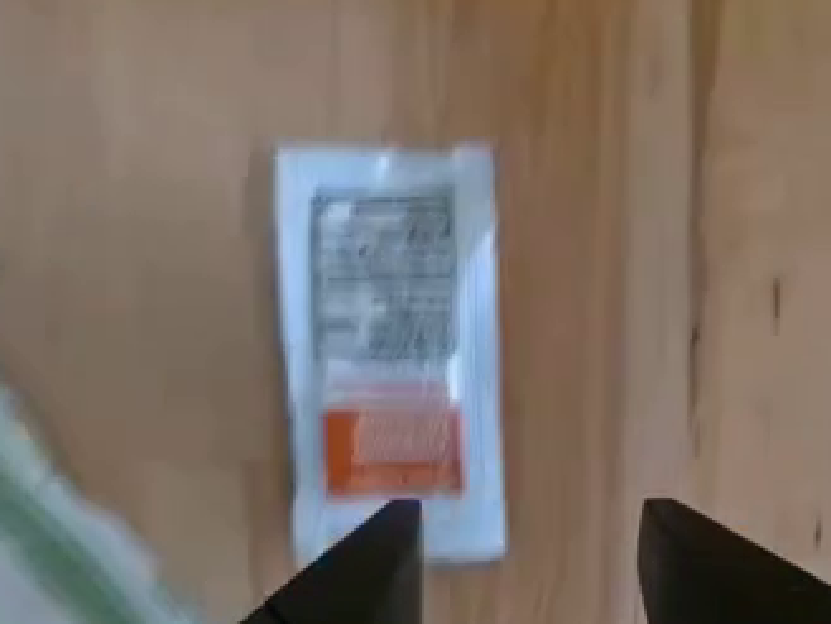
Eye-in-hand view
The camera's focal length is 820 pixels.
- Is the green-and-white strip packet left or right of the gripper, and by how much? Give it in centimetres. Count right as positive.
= -8.3
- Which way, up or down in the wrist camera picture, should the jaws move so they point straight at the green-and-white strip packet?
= down
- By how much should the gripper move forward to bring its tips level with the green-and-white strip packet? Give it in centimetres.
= 1.6
